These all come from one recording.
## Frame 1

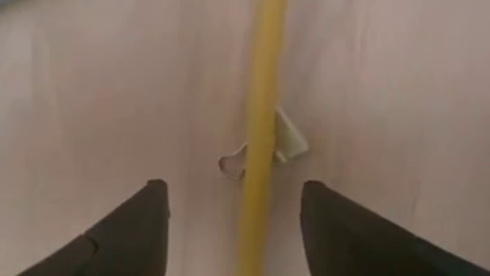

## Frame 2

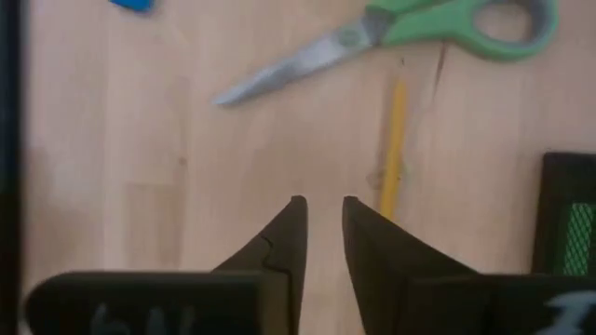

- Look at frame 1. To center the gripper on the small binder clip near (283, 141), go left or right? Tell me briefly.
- For the small binder clip near (283, 141), it's right.
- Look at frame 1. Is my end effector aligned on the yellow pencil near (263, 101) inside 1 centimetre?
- No
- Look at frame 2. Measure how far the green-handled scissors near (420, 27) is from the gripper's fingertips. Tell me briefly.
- Something like 11.5 centimetres.
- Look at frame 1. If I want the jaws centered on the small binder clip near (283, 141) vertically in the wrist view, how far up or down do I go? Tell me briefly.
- Shift 1.2 centimetres up to line up.
